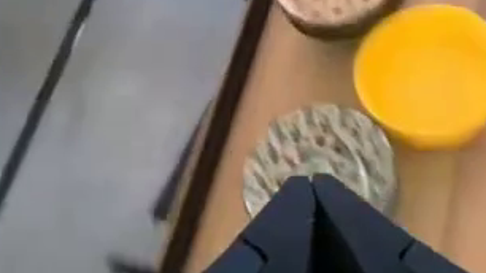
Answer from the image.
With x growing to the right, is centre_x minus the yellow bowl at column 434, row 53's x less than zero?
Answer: yes
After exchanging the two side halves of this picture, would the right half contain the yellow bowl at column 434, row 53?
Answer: no
